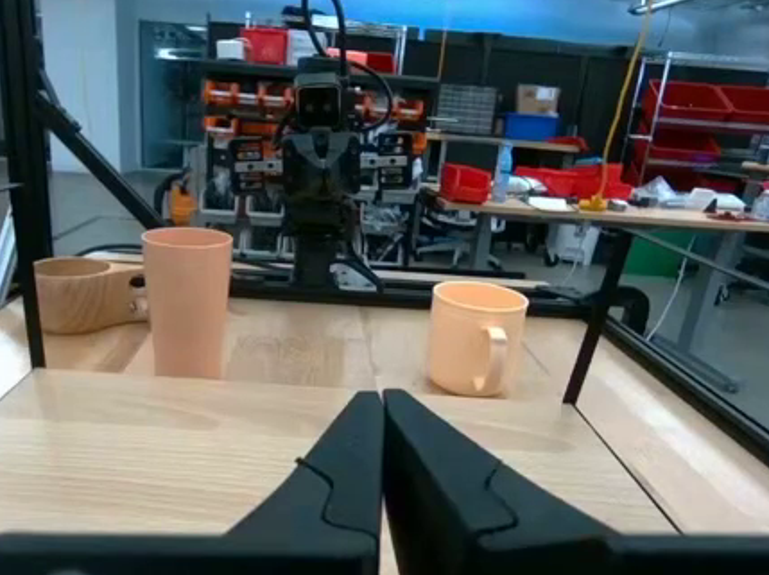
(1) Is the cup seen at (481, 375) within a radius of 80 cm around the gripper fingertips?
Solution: yep
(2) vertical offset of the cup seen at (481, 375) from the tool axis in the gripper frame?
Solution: down by 17.0 cm
